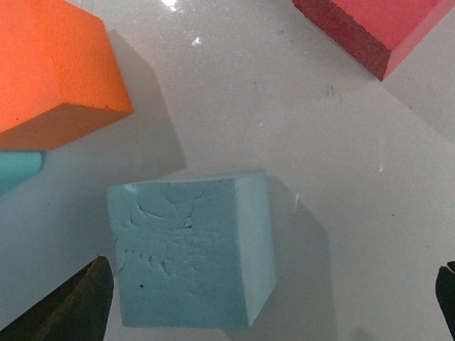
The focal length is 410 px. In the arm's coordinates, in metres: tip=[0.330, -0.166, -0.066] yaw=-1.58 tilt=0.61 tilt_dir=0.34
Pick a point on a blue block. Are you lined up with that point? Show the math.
Blue block: pixel (195, 243)
Where the gripper would land if lowered vertically: (297, 239)
Gap right in the picture ~ -0.036 m
Gap up in the picture ~ 0.001 m
Picture right, in the arm's axes = (cos(yaw), sin(yaw)) = (cos(-1.58), sin(-1.58)) = (-0.009, -1.000)
Picture up, in the arm's axes = (-sin(yaw), cos(yaw)) = (1.000, -0.009)
Move = gap right * picture right + gap up * picture up = -0.036 * (-0.009, -1.000) + 0.001 * (1.000, -0.009) = (0.001, 0.036) m
Target = tip + move = (0.330, -0.166) + (0.001, 0.036) = (0.331, -0.130) m
Length of the move = sqrt(0.001**2 + 0.036**2) = 0.036 m
Lined up (within 0.02 m)? 0.036 >= 0.02, so no
